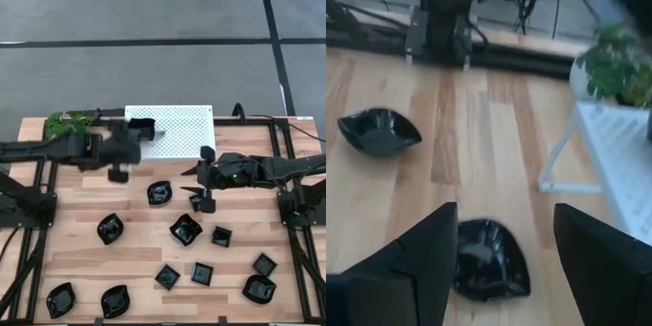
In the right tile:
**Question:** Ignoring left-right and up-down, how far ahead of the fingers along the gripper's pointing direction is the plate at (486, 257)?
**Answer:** 15.3 centimeters.

